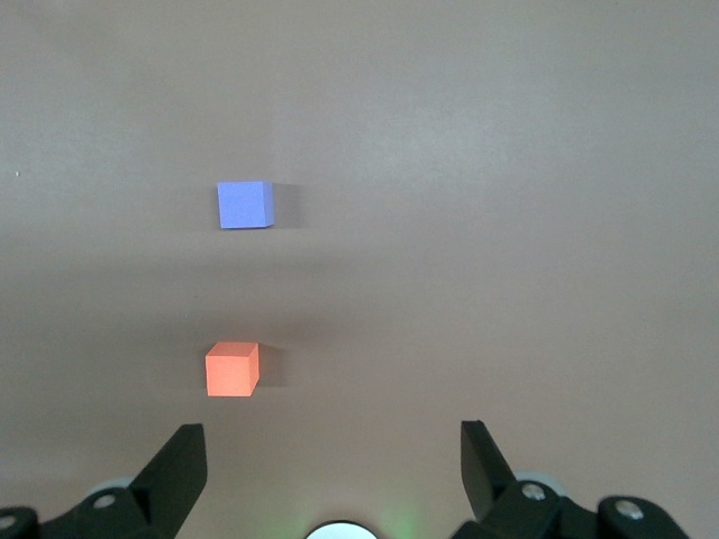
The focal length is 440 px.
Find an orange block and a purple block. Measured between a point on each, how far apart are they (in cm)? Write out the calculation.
Orange block: at (231, 368), depth ≈ 61.3 cm
Purple block: at (246, 204), depth ≈ 57.1 cm
Difference across the image ≈ 22.7 cm
Depth difference = 61.3 − 57.1 = 4.2 cm
Straight-line distance = √(difference across the image² + depth difference²) = √(22.7² + 4.2²) = 23.1 cm
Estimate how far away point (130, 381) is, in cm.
68.2
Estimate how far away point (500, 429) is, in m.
0.694
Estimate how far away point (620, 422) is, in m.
0.691
